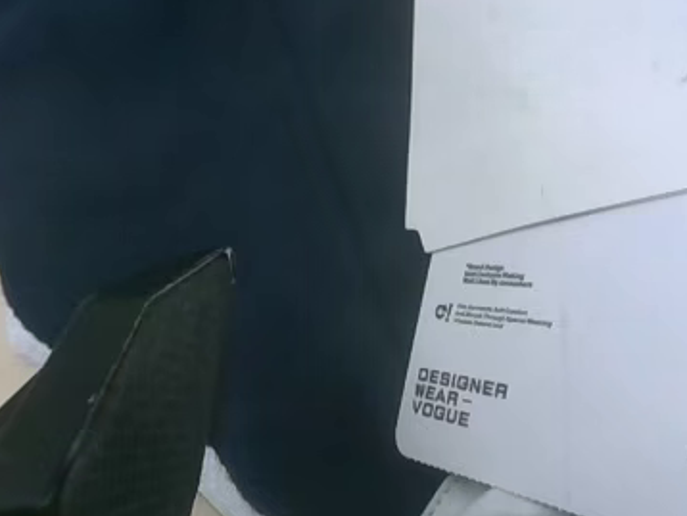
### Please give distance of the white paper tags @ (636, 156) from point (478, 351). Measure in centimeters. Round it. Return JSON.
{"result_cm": 4}

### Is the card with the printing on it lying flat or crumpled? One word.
Flat

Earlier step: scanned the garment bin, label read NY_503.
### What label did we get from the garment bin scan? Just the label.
NY_503

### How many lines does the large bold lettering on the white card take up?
The large bold lettering takes up three lines.

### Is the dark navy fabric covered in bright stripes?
No, it looks plain.

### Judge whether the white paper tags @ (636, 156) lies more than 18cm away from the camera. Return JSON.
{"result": false}

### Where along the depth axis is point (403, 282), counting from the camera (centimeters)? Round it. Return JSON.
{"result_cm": 12}

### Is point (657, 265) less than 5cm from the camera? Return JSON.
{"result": false}

